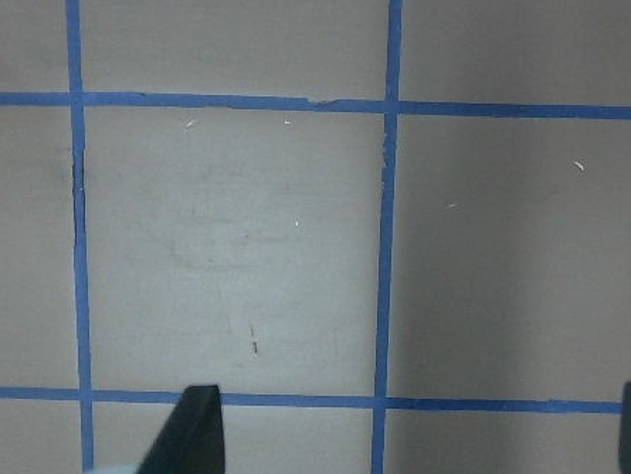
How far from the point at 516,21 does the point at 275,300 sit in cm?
28.3

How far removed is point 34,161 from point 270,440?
0.290m

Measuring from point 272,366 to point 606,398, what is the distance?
0.901ft

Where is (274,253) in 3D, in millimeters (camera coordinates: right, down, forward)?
(-32, 13, 529)

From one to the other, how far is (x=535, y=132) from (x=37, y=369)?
0.440 m

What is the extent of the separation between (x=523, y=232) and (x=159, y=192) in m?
0.286

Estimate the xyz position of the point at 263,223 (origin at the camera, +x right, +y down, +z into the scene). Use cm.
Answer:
(-4.1, -1.1, 52.6)

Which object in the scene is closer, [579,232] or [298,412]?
[579,232]

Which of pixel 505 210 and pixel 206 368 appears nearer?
pixel 505 210

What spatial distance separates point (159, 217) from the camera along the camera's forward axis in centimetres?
53.1

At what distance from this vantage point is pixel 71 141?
0.527 metres

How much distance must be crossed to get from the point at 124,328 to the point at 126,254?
0.061 meters

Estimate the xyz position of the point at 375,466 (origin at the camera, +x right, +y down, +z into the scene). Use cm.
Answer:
(5.0, 19.1, 55.2)

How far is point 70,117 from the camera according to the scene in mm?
524

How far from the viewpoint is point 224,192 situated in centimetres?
52.4

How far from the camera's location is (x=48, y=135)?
20.77 inches

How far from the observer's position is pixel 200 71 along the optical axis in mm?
510

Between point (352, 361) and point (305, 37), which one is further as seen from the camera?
point (352, 361)

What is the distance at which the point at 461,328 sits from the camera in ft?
1.729

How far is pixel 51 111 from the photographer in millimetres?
524

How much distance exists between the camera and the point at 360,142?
0.509m
